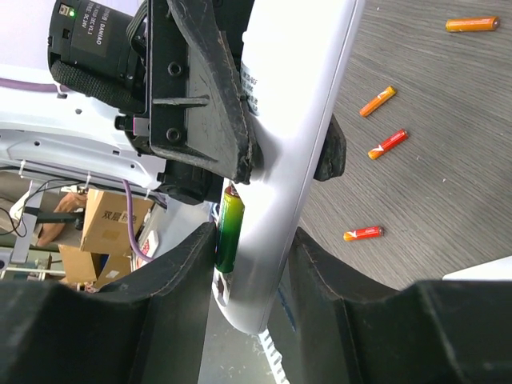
Looking through the camera, the green battery located at (232, 207) is about 12.2cm away.
The forward offset of the red battery located at (369, 232) from the gripper's fingertips along the approach axis is 8.8cm.
Horizontally, the red battery located at (369, 232) is offset from the gripper to the right.
The left-right offset of the green battery located at (232, 207) with respect to the end effector is 0.7cm to the left.
